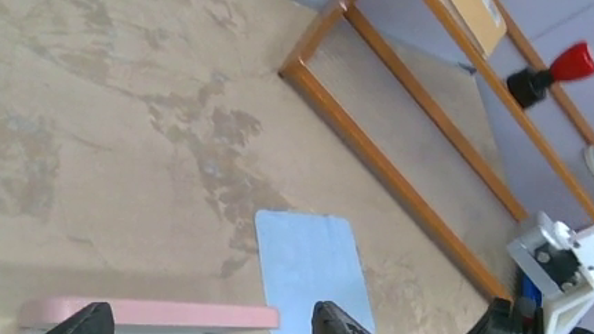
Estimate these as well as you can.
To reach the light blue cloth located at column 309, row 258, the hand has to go right.
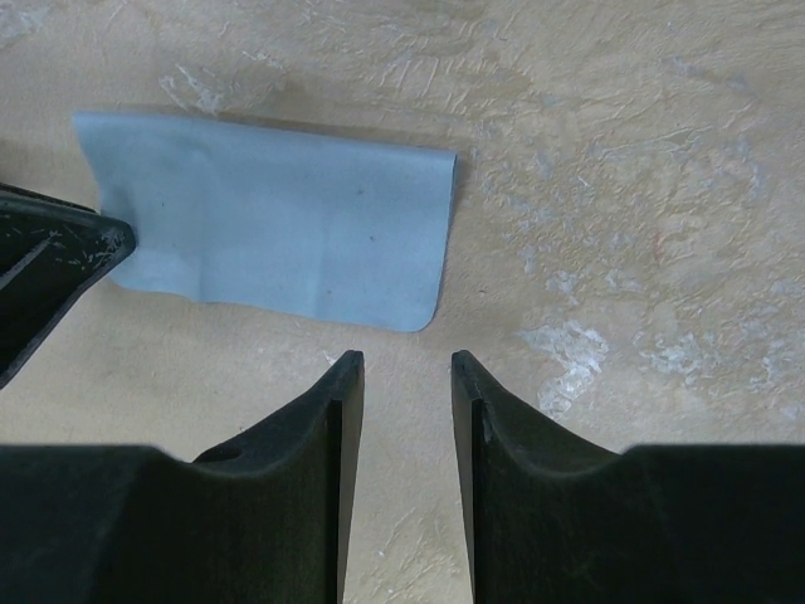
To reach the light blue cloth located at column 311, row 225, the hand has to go left.
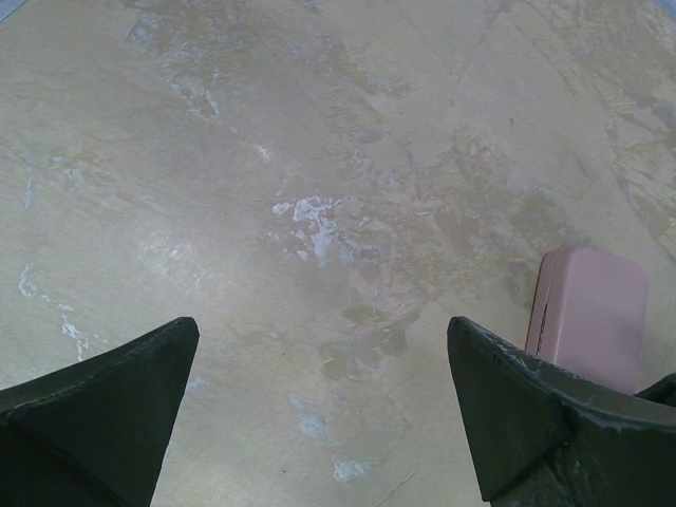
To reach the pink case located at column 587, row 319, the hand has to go right.
